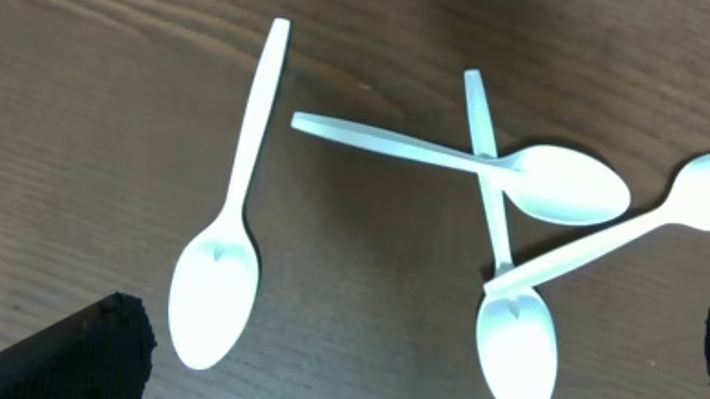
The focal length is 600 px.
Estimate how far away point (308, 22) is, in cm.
31.2
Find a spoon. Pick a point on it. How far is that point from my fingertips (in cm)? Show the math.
Where the fingertips would meet: at (415, 328), depth ≈ 9.5 cm
Spoon: at (216, 273), depth ≈ 26.5 cm
Forward = object depth - fingertip depth = 26.5 - 9.5 = 17.0 cm
Right of the fingertips ≈ -9.1 cm
Down from the fingertips ≈ 3.6 cm
Total distance = √(forward² + right² + down²) = √(17.0² + (-9.1)² + 3.6²) = 19.6 cm
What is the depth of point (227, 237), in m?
0.274
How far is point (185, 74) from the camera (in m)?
0.297
